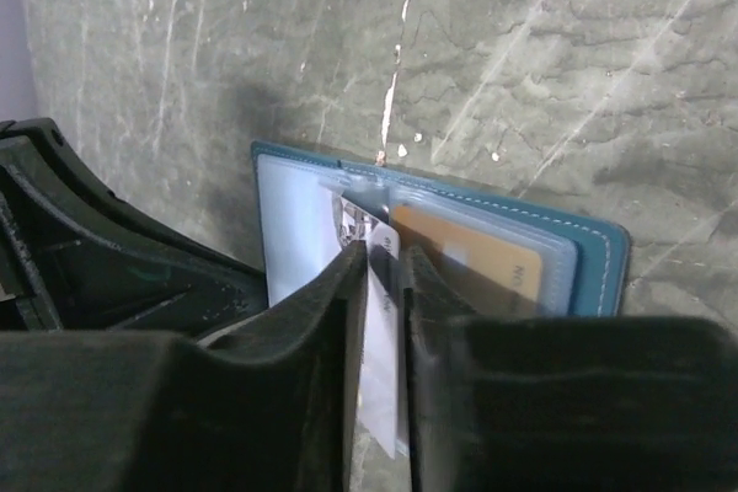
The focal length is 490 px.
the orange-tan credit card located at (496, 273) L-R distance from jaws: Right by 3.0 centimetres.
